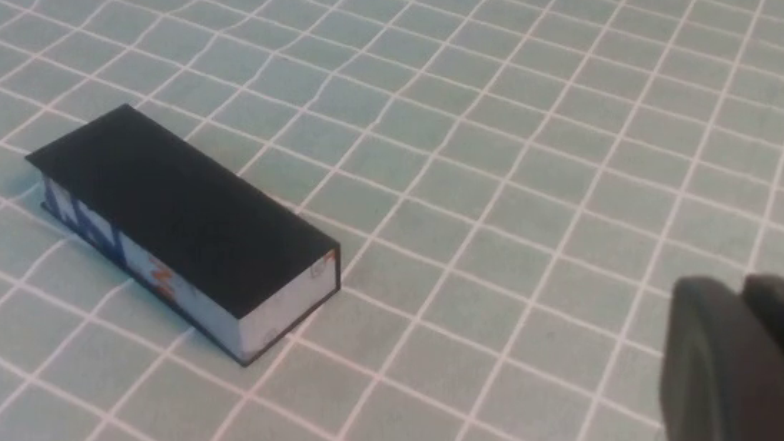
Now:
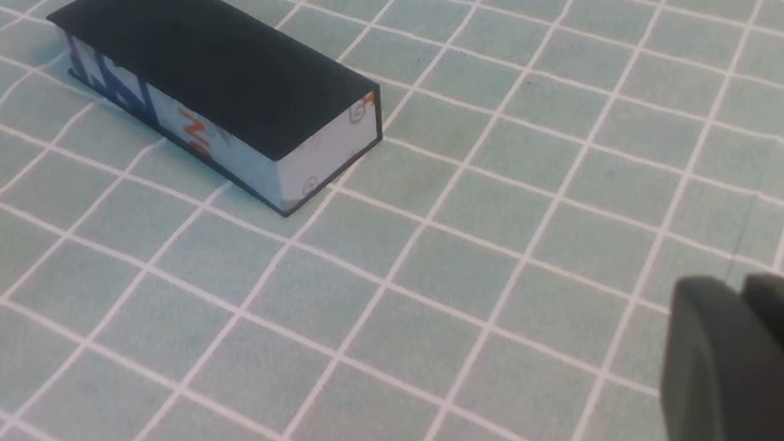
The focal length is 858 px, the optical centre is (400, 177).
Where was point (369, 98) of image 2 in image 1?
[330, 255]
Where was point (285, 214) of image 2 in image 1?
[244, 363]
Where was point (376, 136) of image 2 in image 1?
[335, 287]
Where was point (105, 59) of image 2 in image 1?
[79, 202]
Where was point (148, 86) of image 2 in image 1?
[119, 232]
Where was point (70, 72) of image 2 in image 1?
[43, 205]
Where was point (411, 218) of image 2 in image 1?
[364, 373]
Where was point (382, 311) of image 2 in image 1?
out of view
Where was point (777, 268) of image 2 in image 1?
hidden
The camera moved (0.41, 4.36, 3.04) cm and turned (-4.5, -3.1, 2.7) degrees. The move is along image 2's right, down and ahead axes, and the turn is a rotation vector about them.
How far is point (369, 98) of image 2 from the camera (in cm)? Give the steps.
Same point in image 1: (330, 255)
Lens distortion: small
Without the rotation = (330, 255) rotated by (4.5, 3.1, -2.7) degrees = (379, 189)
Shift in y = 189 - 98 = 91 px
Pixels from centre = 189 - 177 = 12 px
Depth = (focal length · move down - pixels from centre · move ahead) / shift = (858 · 4.36 - 12 · 3.04) / 91 = (3740.88 - 36.48) / 91 = 3704.4 / 91 = 40.7 cm
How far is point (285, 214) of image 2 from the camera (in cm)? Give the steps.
Same point in image 1: (244, 363)
Lens distortion: small
Without the rotation = (244, 363) rotated by (4.5, 3.1, -2.7) degrees = (301, 298)
Shift in y = 298 - 214 = 84 px
Pixels from centre = 298 - 177 = 121 px
Depth = (focal length · move down - pixels from centre · move ahead) / shift = (858 · 4.36 - 121 · 3.04) / 84 = (3740.88 - 367.84) / 84 = 3373.04 / 84 = 40.2 cm
